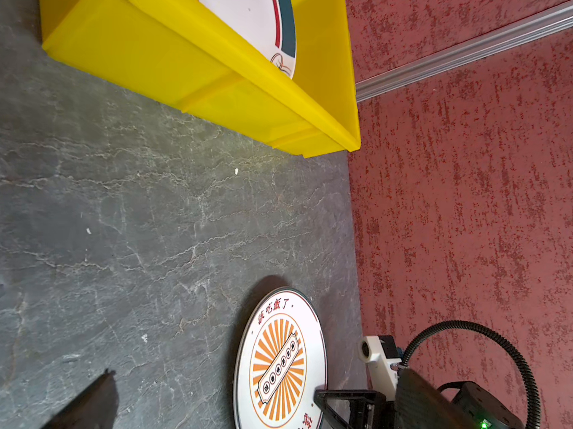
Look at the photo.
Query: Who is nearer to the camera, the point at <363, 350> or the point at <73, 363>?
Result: the point at <73, 363>
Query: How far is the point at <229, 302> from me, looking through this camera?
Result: 10.9 inches
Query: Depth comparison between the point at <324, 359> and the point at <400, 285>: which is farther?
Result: the point at <400, 285>
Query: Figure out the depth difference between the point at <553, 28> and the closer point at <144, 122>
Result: 16.0 inches
